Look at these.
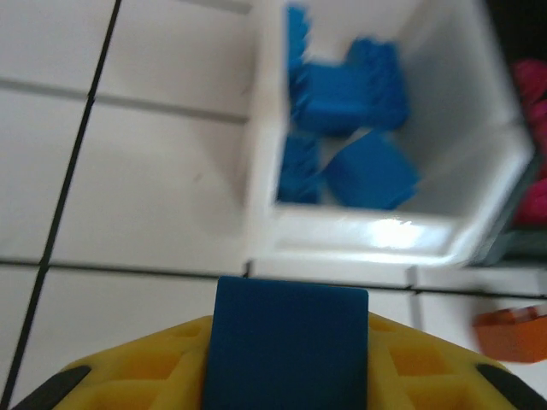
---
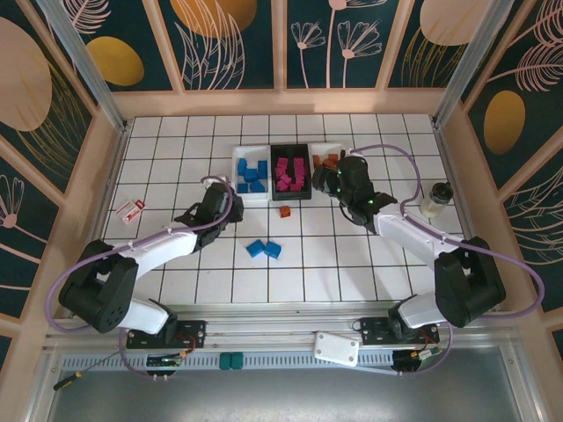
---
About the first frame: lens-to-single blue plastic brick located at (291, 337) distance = 6 centimeters
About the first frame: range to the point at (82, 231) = 17 centimeters
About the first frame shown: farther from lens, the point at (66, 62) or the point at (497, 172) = The point at (66, 62)
